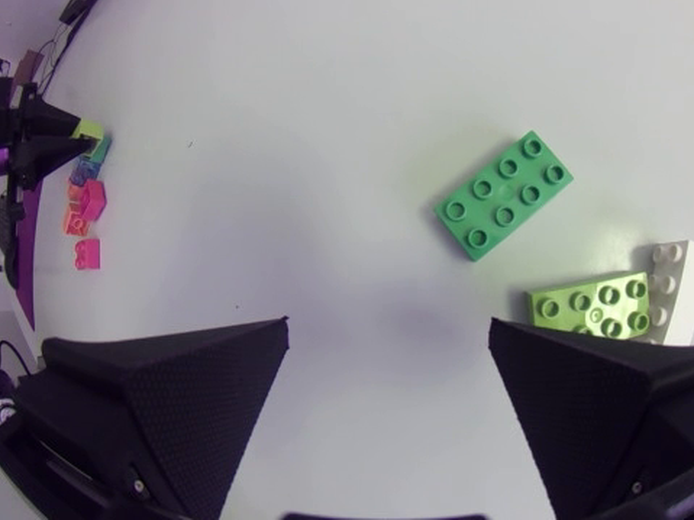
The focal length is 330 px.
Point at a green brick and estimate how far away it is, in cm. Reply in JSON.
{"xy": [516, 184], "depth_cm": 14.3}
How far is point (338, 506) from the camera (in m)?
0.17
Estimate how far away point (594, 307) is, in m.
0.13
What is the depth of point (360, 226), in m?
0.18
